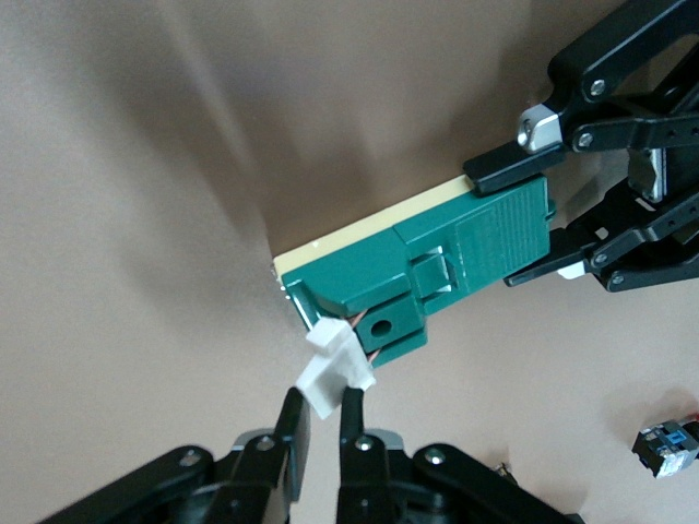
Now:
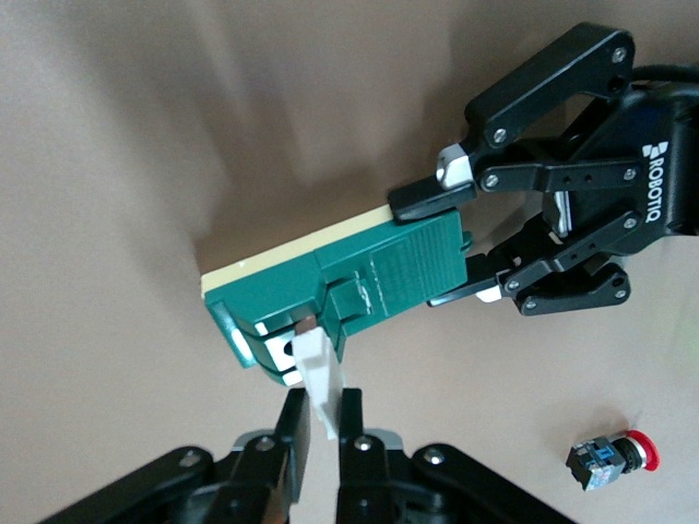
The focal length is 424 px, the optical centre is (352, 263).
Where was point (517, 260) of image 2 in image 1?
[601, 232]
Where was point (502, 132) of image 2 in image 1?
[601, 83]
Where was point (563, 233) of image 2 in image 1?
[656, 198]
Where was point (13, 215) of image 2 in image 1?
[88, 201]
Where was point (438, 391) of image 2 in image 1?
[506, 375]
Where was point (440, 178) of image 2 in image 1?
[524, 142]
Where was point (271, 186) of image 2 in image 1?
[345, 159]
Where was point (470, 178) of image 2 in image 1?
[558, 139]
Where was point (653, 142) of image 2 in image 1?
out of view
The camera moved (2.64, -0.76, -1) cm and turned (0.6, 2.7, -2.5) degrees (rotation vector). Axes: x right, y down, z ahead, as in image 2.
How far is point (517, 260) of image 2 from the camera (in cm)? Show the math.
Same point in image 1: (601, 232)
Lens distortion: small
Corrected for the turn = (601, 232) rotated by (-0.6, -2.7, 2.5) degrees = (576, 247)
Shift in x = 576 − 517 = 59 px
Pixels from centre = 576 − 352 = 224 px
Depth = (focal length × move right − pixels from centre × move ahead) / shift = (424 × 2.64 − 224 × (-1)) / 59 = (1119.36 − (-224)) / 59 = 1343.36 / 59 = 22.8 cm
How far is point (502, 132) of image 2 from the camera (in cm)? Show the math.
Same point in image 1: (601, 83)
Lens distortion: small
Corrected for the turn = (601, 83) rotated by (-0.6, -2.7, 2.5) degrees = (581, 103)
Shift in x = 581 − 502 = 79 px
Pixels from centre = 581 − 352 = 229 px
Depth = (focal length × move right − pixels from centre × move ahead) / shift = (424 × 2.64 − 229 × (-1)) / 79 = (1119.36 − (-229)) / 79 = 1348.36 / 79 = 17.1 cm
